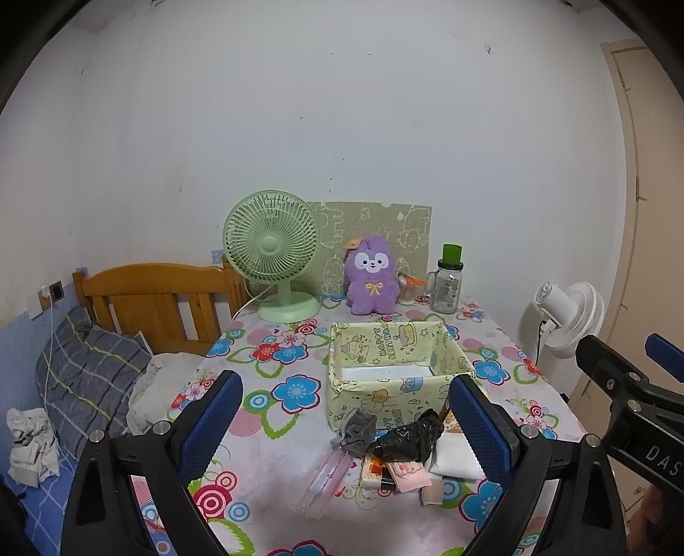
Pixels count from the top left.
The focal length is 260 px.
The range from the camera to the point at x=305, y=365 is 0.492 m.
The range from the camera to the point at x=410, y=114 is 0.608 m.
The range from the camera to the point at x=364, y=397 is 0.304 m.
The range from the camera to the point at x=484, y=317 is 0.662 m.
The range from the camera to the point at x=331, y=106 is 0.600 m.
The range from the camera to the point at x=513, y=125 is 0.592 m.
